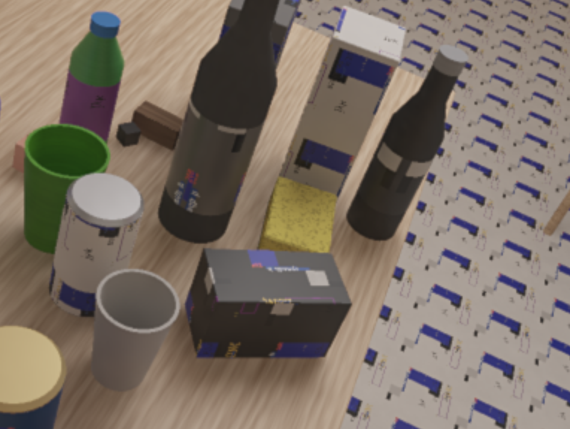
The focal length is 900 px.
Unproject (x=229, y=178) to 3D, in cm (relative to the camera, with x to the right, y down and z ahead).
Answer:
(-5.5, -3.5, 87.0)

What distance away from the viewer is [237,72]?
2.614ft

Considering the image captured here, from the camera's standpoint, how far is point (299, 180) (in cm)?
100.2

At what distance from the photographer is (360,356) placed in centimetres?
87.3

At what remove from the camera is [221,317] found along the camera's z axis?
776 millimetres

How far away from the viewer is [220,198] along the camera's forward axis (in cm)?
88.4

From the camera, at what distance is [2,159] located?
925 mm

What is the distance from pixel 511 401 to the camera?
2030 mm

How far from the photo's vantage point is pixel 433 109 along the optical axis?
914mm

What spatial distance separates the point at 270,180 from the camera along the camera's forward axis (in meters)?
1.037
